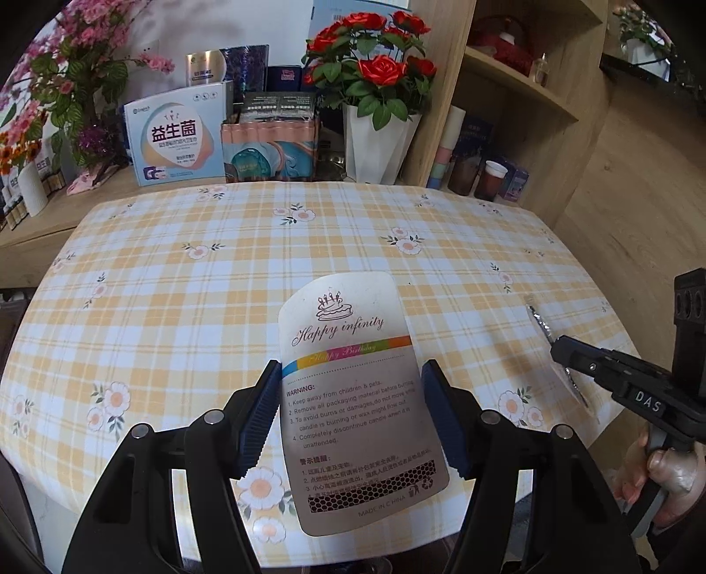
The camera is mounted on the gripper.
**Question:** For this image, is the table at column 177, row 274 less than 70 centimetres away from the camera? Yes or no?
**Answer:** yes

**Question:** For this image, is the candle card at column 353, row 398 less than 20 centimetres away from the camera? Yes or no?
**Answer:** yes

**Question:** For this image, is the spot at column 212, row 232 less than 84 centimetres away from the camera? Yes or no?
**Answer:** yes

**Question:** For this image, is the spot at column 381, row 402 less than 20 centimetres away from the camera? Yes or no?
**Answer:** yes

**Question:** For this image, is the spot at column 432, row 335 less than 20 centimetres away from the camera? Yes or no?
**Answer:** no

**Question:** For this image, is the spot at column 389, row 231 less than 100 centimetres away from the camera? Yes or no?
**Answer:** yes

